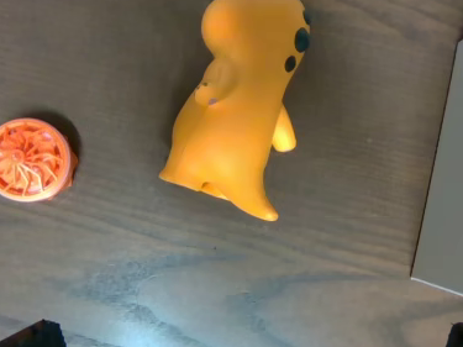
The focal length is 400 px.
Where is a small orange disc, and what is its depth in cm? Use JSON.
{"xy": [30, 162], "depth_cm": 24.5}
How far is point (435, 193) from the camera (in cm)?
29.6
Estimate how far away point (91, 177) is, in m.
0.274
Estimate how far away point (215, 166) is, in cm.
22.4
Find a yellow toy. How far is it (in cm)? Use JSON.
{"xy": [233, 119], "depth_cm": 22.0}
